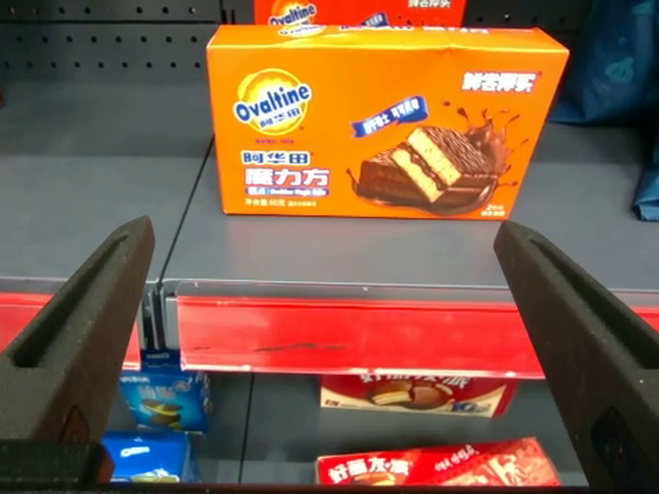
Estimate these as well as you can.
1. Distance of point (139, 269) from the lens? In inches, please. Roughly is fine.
Roughly 4 in from the viewpoint.
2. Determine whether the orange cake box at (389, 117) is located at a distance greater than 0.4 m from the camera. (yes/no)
no
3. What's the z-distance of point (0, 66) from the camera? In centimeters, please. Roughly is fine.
Point (0, 66) sits about 44 cm away.
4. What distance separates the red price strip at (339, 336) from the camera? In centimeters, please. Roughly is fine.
The red price strip at (339, 336) sits about 24 cm away.
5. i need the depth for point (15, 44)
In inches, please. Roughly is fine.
About 17 in from the camera.
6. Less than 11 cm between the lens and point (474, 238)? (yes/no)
no
